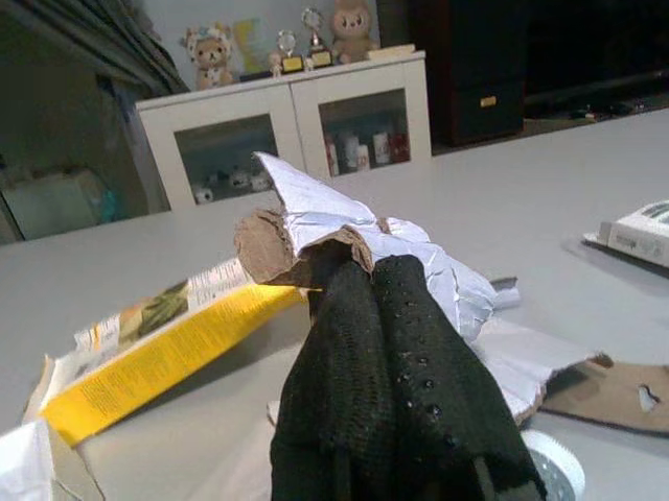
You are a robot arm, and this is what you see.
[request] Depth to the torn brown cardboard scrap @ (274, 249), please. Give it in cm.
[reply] 12.3cm
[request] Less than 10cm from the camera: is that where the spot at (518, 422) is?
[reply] No
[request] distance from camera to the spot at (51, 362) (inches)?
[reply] 12.6in
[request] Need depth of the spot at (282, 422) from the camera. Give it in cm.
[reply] 6.6cm
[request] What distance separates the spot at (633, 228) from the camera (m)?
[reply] 0.333m
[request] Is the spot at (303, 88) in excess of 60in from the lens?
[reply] No
